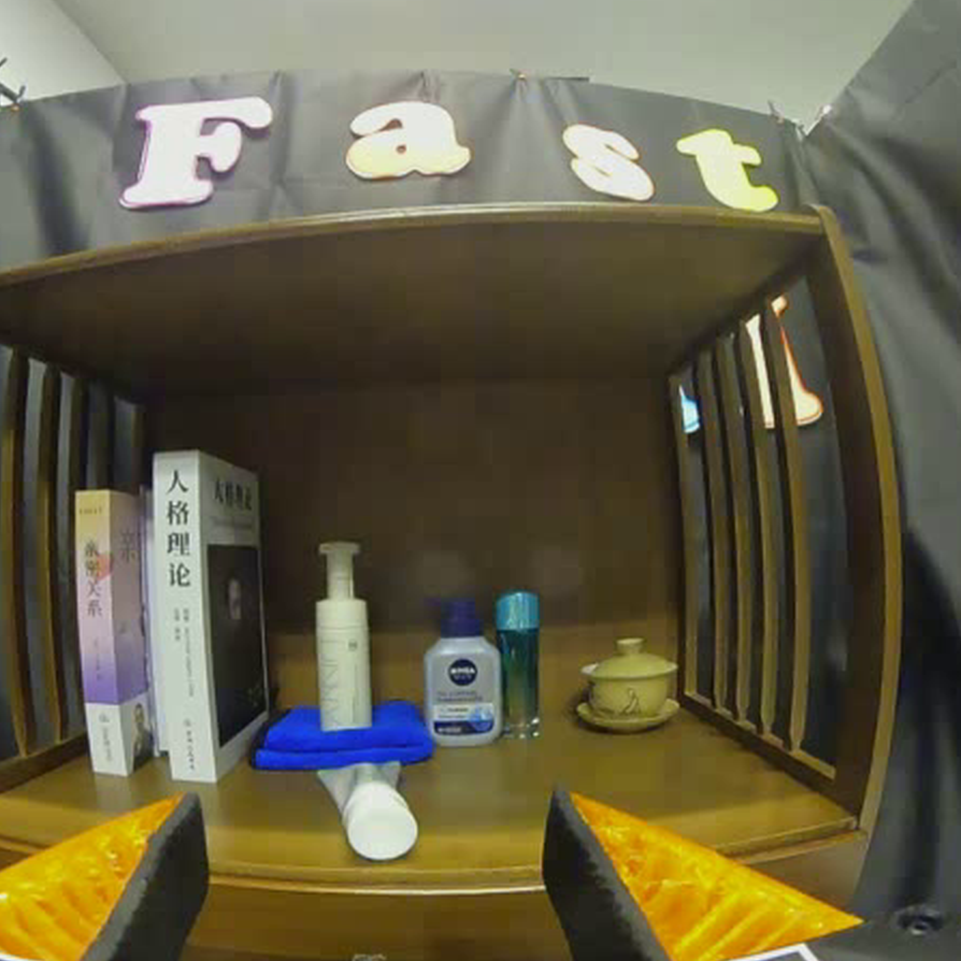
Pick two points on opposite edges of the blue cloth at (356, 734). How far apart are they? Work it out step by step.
Actual span ≈ 12.6 cm
Edges: (261, 741), (426, 730)
Apparent span = √((426 - 261)² + (741 - 730)²) = 165 px
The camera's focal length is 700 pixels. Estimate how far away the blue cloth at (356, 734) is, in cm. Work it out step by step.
Distance = focal length × actual span / apparent span = 700 × 12.6 / 165 = 53.5 cm
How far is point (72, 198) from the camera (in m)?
1.141
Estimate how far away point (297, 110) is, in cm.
127.2
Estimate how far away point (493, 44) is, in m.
2.168
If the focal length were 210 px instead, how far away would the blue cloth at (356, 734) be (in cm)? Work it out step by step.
Distance = focal length × actual span / apparent span = 210 × 12.6 / 165 = 16.0 cm
